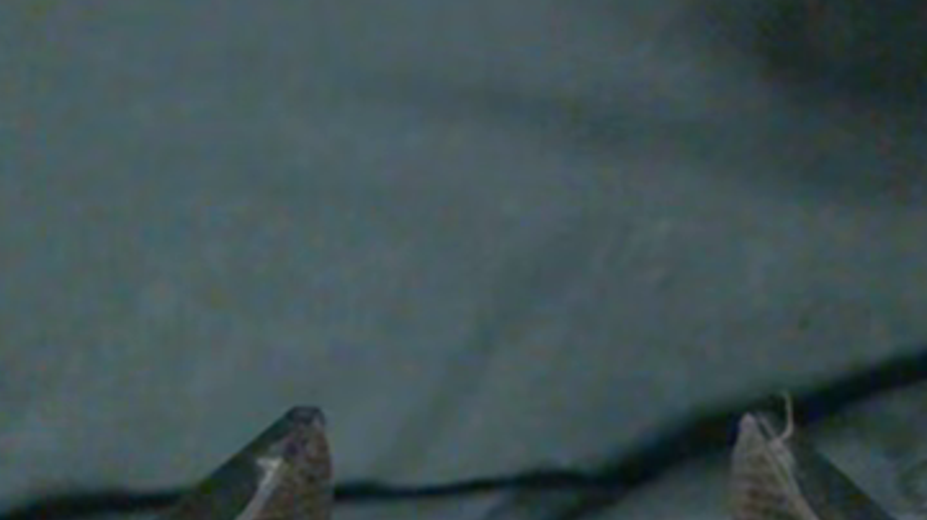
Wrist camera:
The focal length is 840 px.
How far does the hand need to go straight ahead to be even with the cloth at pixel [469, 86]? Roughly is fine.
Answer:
about 6 inches
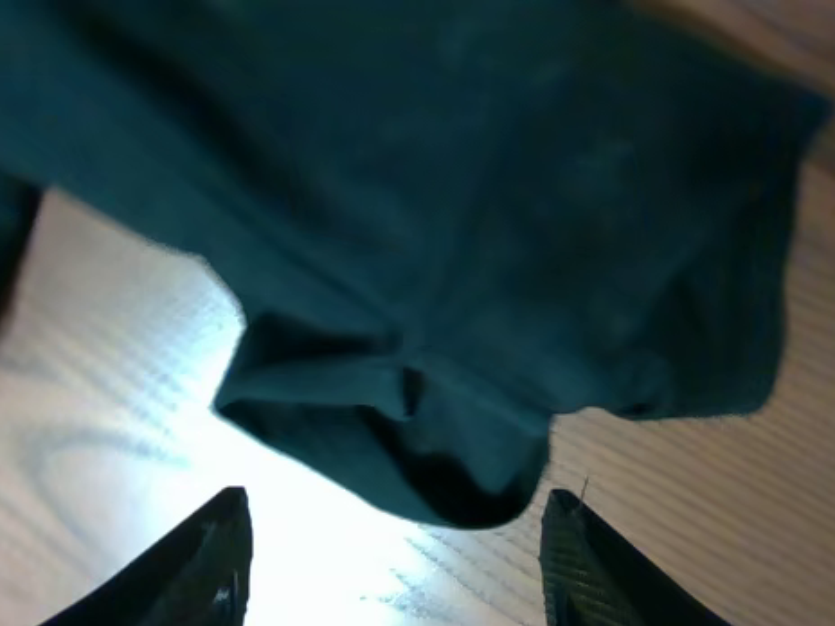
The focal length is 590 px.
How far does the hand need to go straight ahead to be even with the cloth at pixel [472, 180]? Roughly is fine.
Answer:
about 5 inches
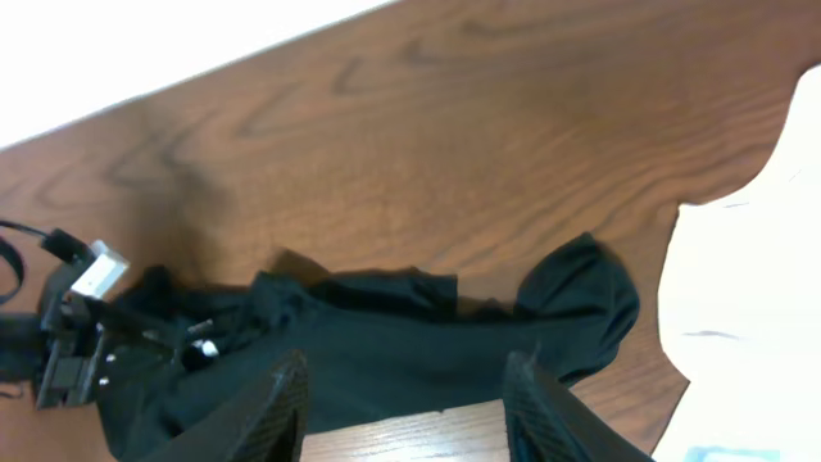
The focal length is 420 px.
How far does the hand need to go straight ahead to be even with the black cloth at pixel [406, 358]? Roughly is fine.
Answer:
about 10 inches
